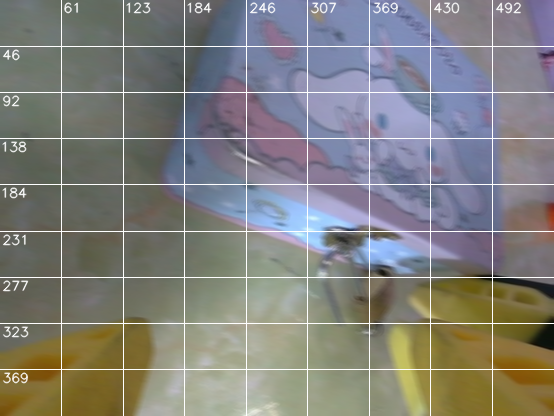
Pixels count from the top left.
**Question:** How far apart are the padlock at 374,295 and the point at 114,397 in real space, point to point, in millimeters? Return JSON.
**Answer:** {"answer_mm": 155}

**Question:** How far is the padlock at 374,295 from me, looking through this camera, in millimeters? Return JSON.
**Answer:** {"answer_mm": 199}

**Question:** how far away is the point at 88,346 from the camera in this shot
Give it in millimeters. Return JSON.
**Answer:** {"answer_mm": 74}

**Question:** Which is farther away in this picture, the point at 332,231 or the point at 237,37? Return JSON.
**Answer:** {"answer": "point at 332,231"}

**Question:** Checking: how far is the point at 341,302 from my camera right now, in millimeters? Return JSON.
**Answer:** {"answer_mm": 212}

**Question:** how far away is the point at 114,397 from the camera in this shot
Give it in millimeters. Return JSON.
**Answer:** {"answer_mm": 76}

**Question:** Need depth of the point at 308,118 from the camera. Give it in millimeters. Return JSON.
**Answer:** {"answer_mm": 124}

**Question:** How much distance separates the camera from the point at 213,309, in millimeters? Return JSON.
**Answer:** {"answer_mm": 167}

